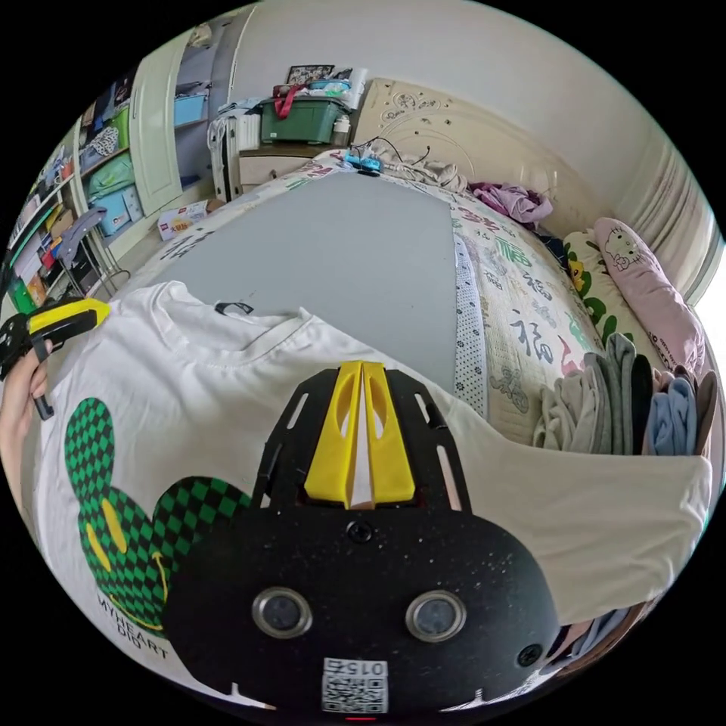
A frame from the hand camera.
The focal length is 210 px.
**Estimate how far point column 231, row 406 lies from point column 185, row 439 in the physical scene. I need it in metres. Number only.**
0.059

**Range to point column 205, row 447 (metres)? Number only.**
0.157

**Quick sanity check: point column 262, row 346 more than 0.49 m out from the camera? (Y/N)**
N.

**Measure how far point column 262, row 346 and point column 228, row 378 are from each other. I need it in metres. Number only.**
0.049

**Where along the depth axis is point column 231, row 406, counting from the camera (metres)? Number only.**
0.181

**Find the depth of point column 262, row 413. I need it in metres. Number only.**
0.184

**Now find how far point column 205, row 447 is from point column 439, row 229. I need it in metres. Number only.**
0.730

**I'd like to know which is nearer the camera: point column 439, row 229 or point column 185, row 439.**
point column 185, row 439

